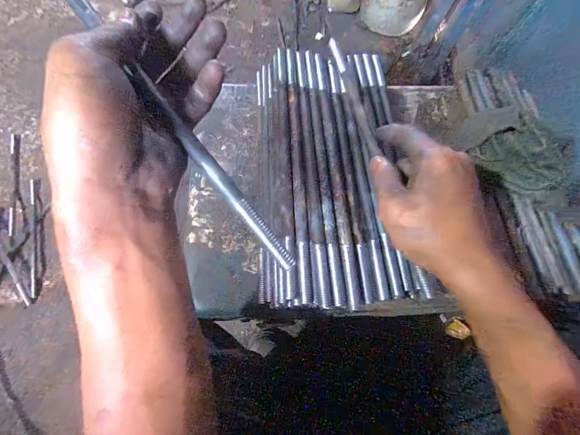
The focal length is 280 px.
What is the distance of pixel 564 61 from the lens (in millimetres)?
512

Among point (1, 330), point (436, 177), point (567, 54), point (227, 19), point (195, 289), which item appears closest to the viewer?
point (436, 177)

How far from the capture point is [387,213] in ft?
0.706

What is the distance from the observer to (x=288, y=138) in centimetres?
31.2

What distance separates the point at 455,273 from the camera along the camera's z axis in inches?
7.77

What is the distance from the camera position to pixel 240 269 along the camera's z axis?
308 mm

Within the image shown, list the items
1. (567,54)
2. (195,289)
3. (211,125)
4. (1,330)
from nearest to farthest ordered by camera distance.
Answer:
(195,289)
(211,125)
(567,54)
(1,330)

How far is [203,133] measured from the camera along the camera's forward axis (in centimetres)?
36.3

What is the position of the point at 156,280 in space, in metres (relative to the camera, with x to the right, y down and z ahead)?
(-0.080, 0.038, 0.168)

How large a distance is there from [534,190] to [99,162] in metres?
0.412

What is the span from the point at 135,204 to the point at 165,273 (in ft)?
0.150

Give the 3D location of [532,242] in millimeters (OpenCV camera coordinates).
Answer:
(276, 28, 320)

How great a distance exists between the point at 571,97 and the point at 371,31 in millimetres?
681

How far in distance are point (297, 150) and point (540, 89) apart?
1.891 ft

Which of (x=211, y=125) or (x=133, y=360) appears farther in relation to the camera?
(x=211, y=125)

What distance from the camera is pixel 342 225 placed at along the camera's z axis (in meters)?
0.276

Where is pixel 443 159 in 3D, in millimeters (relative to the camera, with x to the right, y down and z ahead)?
(109, -41, 200)

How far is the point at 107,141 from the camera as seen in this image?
5.47 inches

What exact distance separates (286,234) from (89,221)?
163 mm

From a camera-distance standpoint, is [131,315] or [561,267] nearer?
[131,315]

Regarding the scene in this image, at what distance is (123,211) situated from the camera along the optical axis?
0.497ft

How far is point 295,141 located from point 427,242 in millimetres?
173
